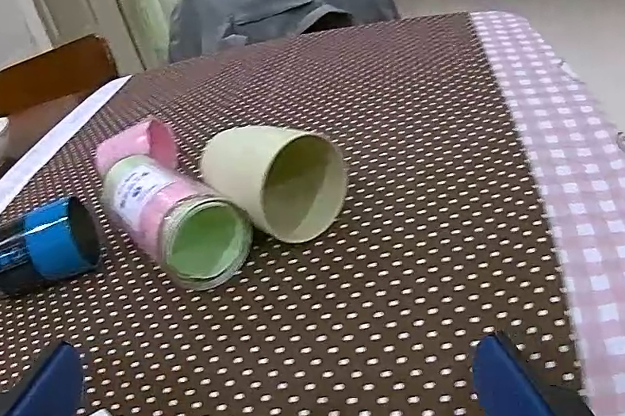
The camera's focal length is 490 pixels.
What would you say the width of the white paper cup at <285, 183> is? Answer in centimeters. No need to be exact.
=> about 7 centimeters
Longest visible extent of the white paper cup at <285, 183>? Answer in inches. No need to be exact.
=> about 4 inches
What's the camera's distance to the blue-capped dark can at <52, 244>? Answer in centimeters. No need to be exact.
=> about 37 centimeters
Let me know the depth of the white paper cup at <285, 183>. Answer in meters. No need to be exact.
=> about 0.38 meters
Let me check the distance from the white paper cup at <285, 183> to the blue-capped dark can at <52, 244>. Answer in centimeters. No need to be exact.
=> about 19 centimeters
